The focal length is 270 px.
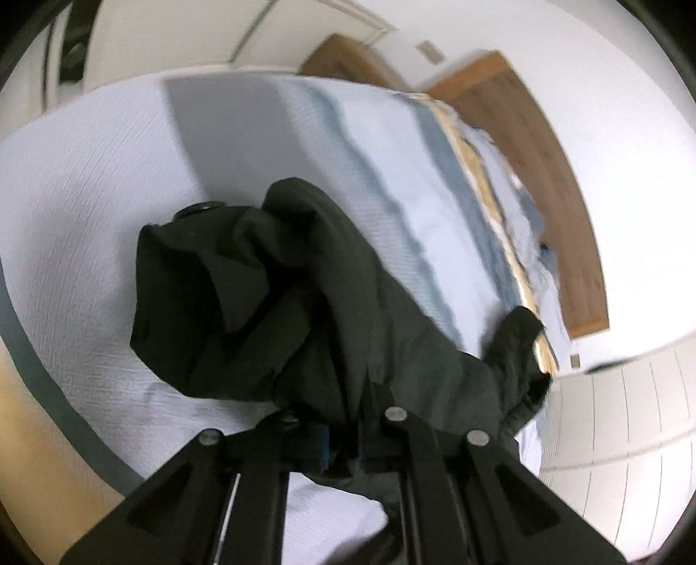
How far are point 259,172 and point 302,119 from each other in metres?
0.123

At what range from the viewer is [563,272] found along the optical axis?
1.216m

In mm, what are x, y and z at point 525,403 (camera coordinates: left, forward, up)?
(-416, 474, -257)

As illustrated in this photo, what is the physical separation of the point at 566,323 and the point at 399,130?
1.687 metres

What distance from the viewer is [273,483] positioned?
0.160ft

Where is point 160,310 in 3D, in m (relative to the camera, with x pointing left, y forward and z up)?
(0.092, 0.111, -0.009)

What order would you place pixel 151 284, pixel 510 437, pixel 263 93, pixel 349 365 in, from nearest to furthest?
pixel 349 365 < pixel 151 284 < pixel 263 93 < pixel 510 437

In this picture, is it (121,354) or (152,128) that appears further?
(152,128)

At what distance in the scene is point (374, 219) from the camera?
1.100 ft

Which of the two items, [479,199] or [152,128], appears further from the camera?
[479,199]

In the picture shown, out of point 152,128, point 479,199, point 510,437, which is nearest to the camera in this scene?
point 152,128

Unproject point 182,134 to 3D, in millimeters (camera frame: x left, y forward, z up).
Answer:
(143, 175, 139)

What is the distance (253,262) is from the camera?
11.5 cm

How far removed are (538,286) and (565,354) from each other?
57.9 cm

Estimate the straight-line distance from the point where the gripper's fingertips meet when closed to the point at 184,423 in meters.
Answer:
0.119

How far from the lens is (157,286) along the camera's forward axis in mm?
113

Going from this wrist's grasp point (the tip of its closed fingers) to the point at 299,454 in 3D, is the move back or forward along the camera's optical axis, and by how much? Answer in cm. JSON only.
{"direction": "back", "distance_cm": 6.6}

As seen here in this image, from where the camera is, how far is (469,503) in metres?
0.045

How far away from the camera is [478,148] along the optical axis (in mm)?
958

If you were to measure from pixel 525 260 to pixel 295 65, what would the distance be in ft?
5.265

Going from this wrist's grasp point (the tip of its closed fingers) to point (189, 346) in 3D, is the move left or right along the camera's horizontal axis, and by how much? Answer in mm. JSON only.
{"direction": "left", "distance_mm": 75}

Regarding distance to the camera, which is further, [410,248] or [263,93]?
[410,248]

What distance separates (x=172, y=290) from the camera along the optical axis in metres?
0.115

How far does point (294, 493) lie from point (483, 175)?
47.46 inches

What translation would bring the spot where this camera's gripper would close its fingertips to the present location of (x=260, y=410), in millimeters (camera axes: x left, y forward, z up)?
(62, 48, -54)

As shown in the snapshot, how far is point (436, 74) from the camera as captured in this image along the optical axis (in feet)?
3.447

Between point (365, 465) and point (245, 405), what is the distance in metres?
0.138
